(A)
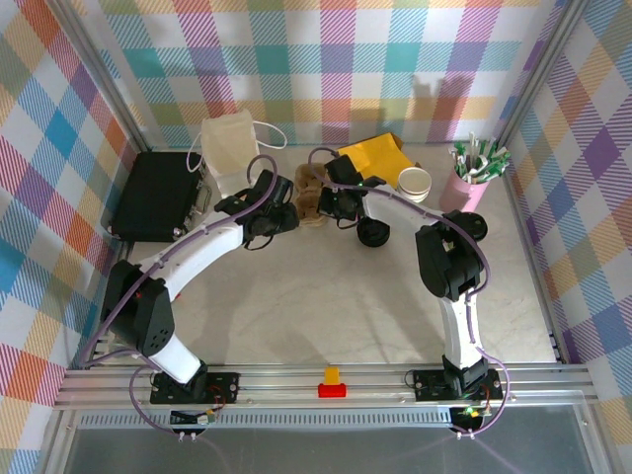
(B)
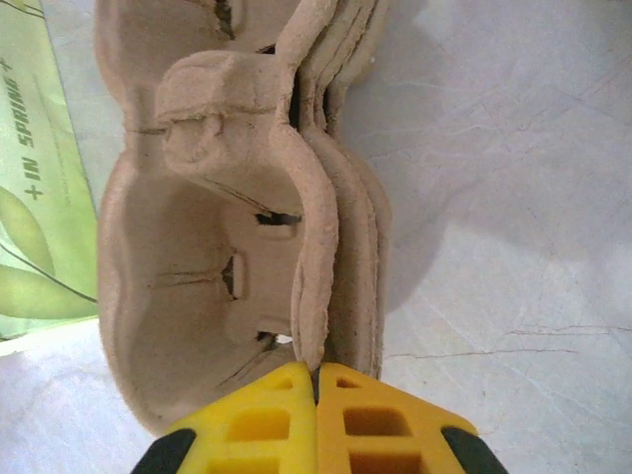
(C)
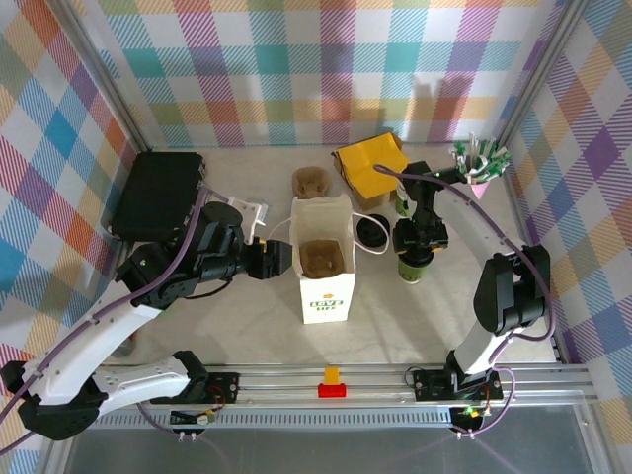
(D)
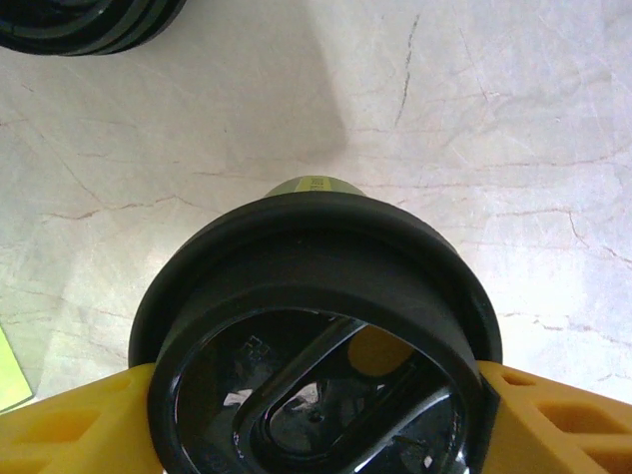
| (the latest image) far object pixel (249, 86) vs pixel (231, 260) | pixel (249, 86) |
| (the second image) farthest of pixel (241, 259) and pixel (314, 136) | pixel (241, 259) |
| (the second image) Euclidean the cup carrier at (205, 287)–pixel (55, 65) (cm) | 19.0 |
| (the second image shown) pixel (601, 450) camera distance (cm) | 13.1 |
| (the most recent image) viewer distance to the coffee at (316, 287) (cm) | 6.7 |
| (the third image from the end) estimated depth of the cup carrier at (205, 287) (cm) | 15.6 |
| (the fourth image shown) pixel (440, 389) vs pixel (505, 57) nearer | pixel (440, 389) |
